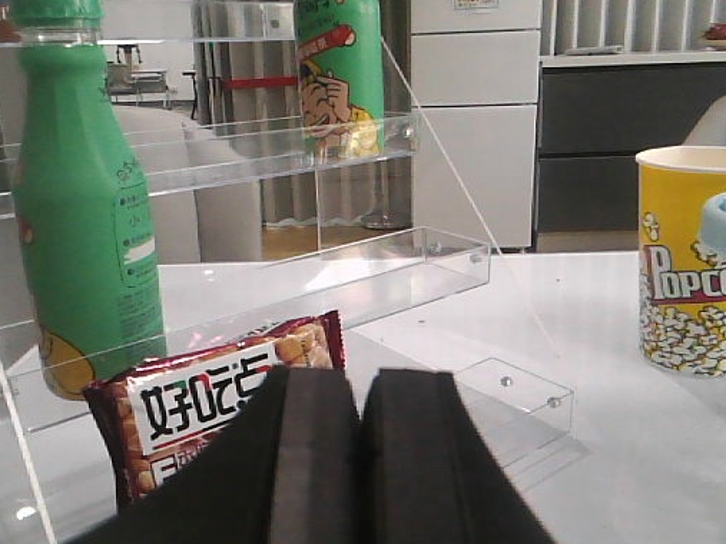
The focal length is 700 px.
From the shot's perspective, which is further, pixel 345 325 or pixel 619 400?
pixel 619 400

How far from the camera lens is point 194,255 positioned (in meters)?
1.686

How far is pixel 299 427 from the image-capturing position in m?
0.096

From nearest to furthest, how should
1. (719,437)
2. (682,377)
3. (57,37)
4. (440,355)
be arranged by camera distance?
(57,37)
(719,437)
(682,377)
(440,355)

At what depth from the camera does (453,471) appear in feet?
0.283

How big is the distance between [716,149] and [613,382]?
224 millimetres

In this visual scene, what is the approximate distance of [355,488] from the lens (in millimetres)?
86

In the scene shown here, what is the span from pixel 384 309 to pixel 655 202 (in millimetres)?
252

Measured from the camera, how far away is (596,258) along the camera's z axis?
0.913 meters

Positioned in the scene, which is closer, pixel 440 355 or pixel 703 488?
pixel 703 488

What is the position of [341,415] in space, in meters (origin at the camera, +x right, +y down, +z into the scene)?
(-0.003, 0.021, 0.102)

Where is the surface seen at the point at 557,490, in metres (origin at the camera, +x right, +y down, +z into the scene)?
(0.124, 0.139, 0.454)

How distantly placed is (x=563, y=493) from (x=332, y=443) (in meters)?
0.398

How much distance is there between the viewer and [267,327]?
0.401 metres

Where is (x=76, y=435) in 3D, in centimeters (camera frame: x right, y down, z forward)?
(-21.8, 12.5, 54.0)

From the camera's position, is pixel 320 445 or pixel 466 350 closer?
pixel 320 445

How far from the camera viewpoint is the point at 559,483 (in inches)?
18.14

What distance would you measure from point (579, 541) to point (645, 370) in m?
0.241

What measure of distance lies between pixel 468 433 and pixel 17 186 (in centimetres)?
31.8

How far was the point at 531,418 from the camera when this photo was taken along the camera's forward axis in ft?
1.763

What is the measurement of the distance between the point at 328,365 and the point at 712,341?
0.351m

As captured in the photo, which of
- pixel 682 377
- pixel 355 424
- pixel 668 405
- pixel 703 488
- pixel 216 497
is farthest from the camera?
pixel 682 377

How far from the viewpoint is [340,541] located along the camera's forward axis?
0.076 m
